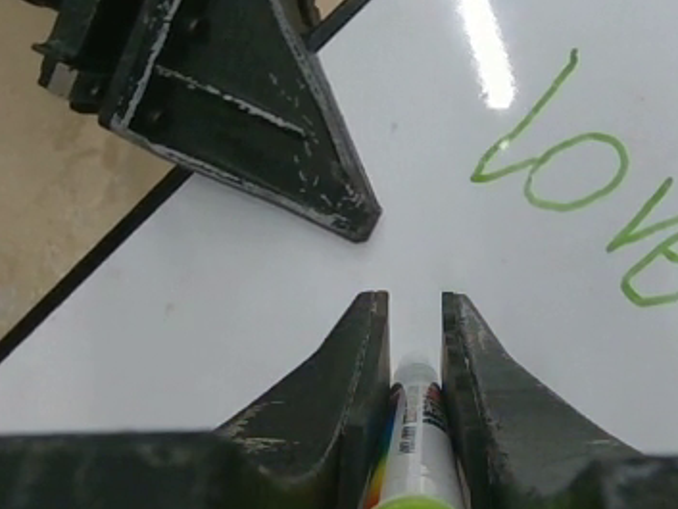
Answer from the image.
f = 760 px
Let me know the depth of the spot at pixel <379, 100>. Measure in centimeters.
Approx. 24.9 cm
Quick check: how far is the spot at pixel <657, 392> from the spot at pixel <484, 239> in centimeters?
Approx. 7.4 cm
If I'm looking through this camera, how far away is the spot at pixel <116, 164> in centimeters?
Approx. 40.3 cm
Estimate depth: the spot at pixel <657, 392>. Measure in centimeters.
Approx. 23.4 cm
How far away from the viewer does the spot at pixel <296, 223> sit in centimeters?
Approx. 25.6 cm
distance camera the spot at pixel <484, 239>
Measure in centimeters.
Approx. 24.4 cm
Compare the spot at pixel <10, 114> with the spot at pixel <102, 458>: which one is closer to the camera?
The spot at pixel <102, 458>
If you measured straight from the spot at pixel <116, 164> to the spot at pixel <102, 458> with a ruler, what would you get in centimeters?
Approx. 38.5 cm
